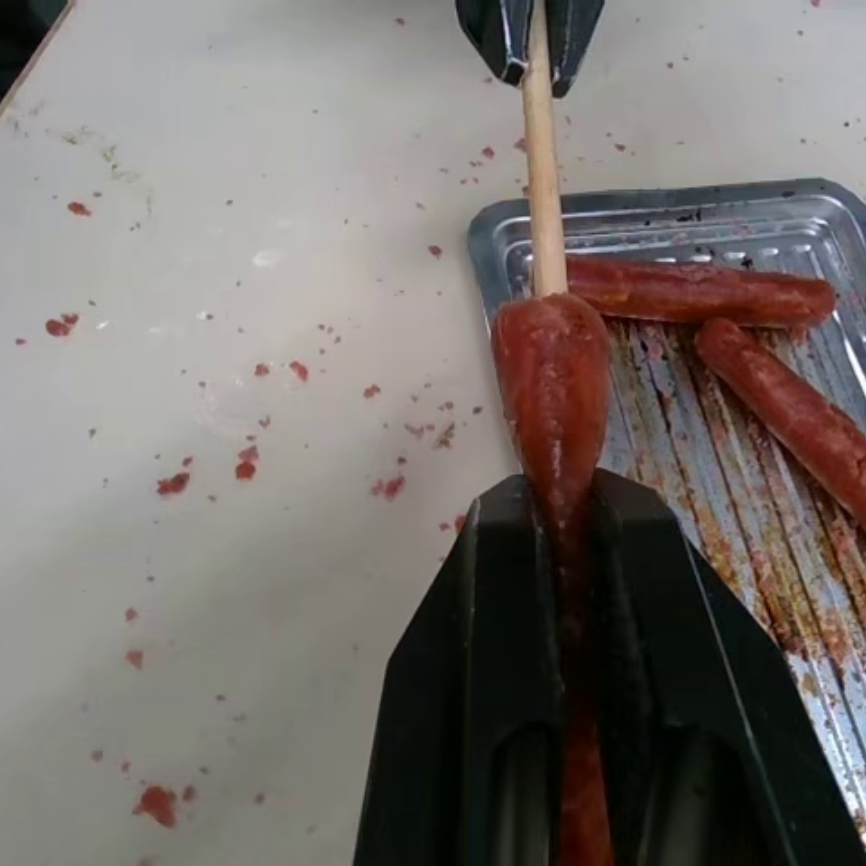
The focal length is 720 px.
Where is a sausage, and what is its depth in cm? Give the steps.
Location: (821, 437)
Opposite edges: (803, 463), (850, 418)
Apparent size = √((850 − 803)² + (463 − 418)²) = 65 px
Real size ≈ 1.8 cm
Depth = focal length × real size / apparent size = 720 × 1.8 / 65 = 19.9 cm
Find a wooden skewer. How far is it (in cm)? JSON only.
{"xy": [549, 271], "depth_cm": 11.2}
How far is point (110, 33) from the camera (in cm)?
22.3
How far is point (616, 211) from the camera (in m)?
0.23
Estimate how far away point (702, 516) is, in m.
0.20
